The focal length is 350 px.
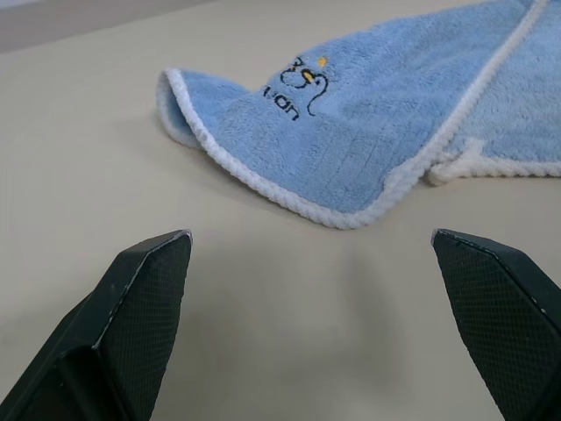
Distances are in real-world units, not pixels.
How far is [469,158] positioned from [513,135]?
34 millimetres

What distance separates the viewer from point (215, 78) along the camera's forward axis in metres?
0.23

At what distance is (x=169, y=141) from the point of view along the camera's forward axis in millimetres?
236

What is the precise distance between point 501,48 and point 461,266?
0.24 metres

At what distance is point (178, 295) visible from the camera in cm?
9.2

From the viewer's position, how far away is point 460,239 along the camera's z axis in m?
0.09

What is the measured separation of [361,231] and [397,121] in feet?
0.26

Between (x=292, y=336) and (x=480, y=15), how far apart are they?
0.28 metres

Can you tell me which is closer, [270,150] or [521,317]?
[521,317]

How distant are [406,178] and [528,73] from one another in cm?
13.4

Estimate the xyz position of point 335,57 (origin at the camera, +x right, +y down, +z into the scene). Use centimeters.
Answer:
(3.6, -10.0, 22.4)

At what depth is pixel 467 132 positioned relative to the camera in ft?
0.66

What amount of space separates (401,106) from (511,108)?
0.223ft

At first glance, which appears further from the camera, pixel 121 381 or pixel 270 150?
pixel 270 150

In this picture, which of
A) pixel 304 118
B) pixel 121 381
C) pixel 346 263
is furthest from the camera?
pixel 304 118

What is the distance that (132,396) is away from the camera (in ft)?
0.21

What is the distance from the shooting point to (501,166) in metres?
0.18

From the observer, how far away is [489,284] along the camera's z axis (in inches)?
2.95

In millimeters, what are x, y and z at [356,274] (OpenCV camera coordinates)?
(34, 28, 154)

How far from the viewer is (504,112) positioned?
0.681 feet

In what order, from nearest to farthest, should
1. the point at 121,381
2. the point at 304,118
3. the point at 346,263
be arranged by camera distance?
1. the point at 121,381
2. the point at 346,263
3. the point at 304,118

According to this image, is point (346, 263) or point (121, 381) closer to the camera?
point (121, 381)

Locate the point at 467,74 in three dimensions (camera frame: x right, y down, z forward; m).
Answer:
(0.125, -0.091, 0.227)
